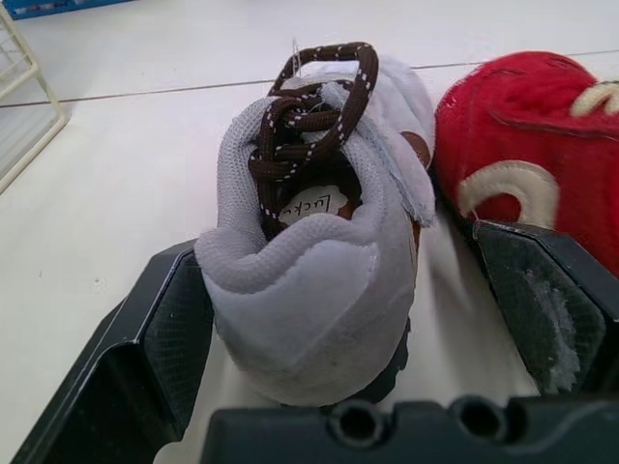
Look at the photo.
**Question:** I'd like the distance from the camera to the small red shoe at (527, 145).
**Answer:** 104 mm

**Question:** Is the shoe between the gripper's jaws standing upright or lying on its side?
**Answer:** Standing upright

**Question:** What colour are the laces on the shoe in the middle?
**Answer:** Dark brown with white flecks

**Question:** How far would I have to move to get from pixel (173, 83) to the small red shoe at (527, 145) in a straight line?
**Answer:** 216 mm

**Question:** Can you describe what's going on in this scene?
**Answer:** A black gripper is reaching around a small shoe that stands on a white surface. Another shoe sits beside it on the right, partly cut off by the edge of the view. Part of a pale wire rack shows on the left.

